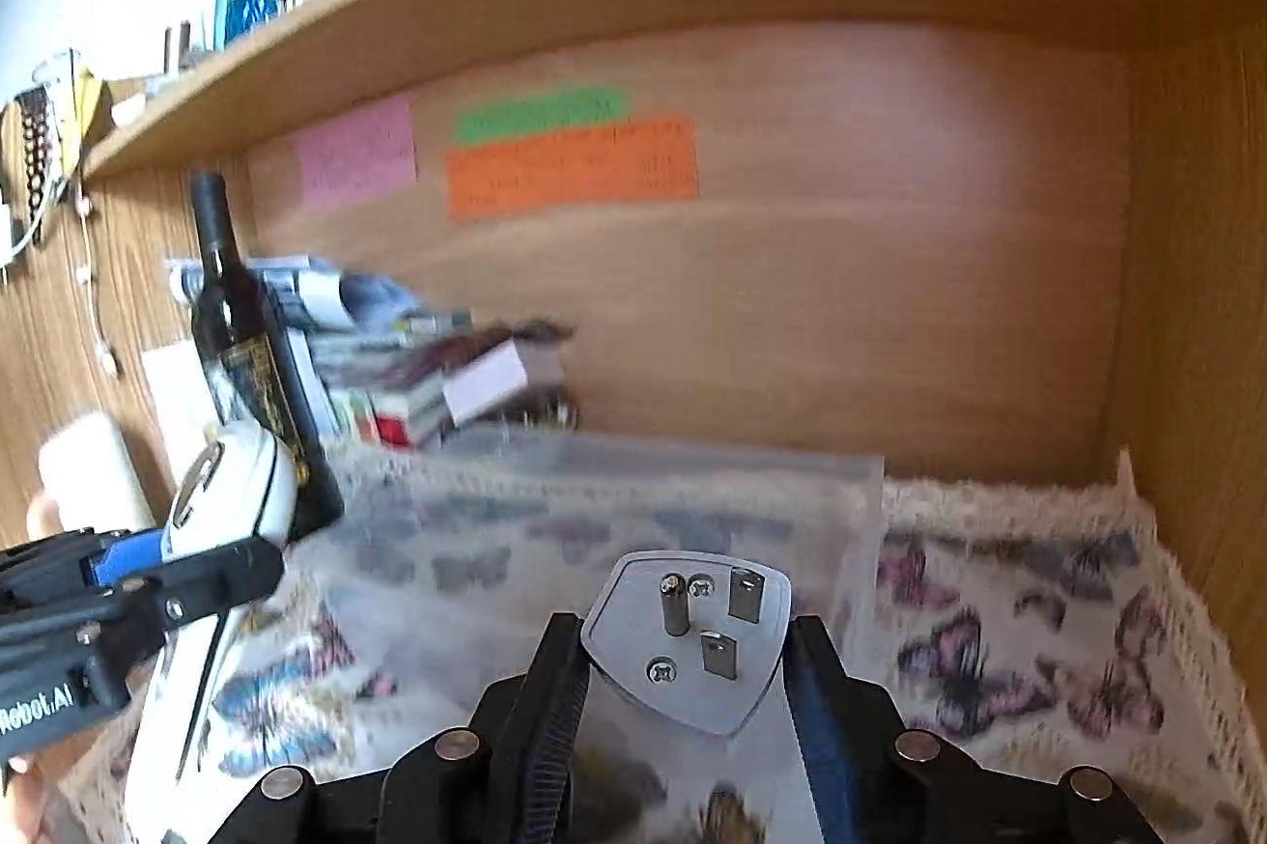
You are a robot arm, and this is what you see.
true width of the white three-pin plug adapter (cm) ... 3.9
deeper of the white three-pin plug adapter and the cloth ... cloth
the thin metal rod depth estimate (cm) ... 23.5
